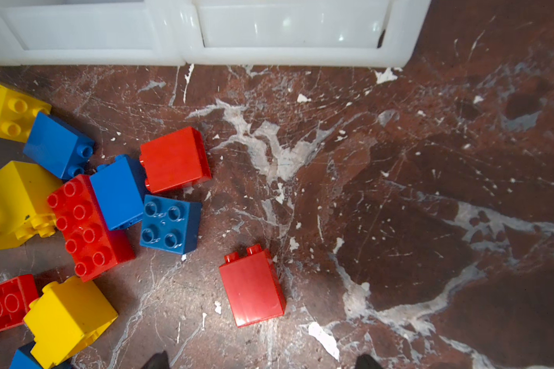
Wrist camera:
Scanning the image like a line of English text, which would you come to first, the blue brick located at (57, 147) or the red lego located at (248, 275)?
the blue brick
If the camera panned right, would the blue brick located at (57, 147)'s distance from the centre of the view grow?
yes
